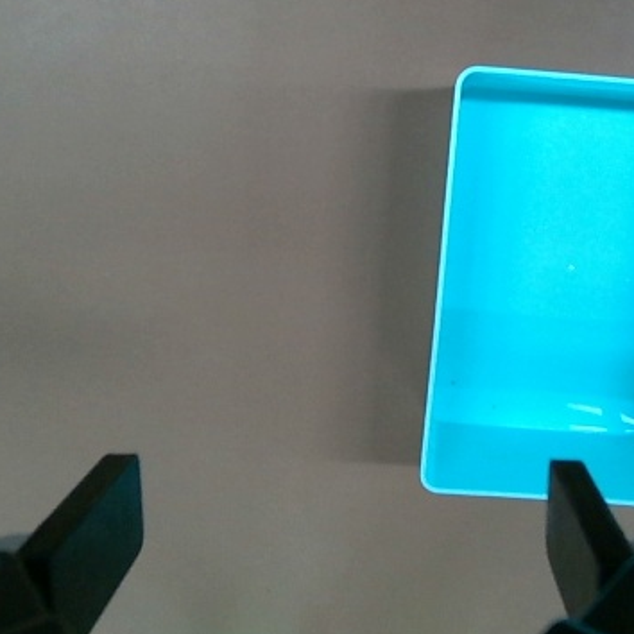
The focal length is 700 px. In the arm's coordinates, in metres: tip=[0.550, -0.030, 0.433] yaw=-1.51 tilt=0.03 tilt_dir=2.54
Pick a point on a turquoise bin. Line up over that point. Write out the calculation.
Turquoise bin: pixel (613, 206)
Where the gripper would land: (387, 223)
Offset right in the picture ~ 0.183 m
Offset up in the picture ~ 0.012 m
Picture right, in the arm's axes = (cos(yaw), sin(yaw)) = (cos(-1.51), sin(-1.51)) = (0.061, -0.998)
Picture up, in the arm's axes = (-sin(yaw), cos(yaw)) = (0.998, 0.061)
Move = offset right * picture right + offset up * picture up = 0.183 * (0.061, -0.998) + 0.012 * (0.998, 0.061) = (0.023, -0.182) m
Target = tip + move = (0.550, -0.030) + (0.023, -0.182) = (0.573, -0.212) m
Distance to move = sqrt(0.023**2 + (-0.182)**2) = 0.183 m
Lined up before moving (within 0.02 m)? 0.183 >= 0.02, so no
